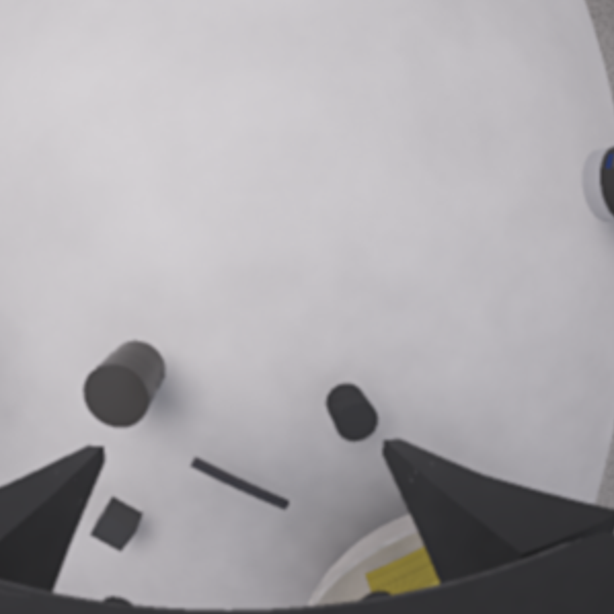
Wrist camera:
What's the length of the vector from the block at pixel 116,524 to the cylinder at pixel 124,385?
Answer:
Approximately 3.6 inches
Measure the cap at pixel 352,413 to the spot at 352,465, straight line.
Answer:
Approximately 2.0 inches
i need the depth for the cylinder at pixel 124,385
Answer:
Approximately 5.8 inches
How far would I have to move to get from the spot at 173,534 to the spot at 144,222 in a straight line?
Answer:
Approximately 6.6 inches
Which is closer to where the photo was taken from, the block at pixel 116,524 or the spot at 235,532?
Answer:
The block at pixel 116,524
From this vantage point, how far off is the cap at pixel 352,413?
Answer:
Approximately 7.0 inches
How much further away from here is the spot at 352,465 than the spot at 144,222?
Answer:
Approximately 1.4 inches
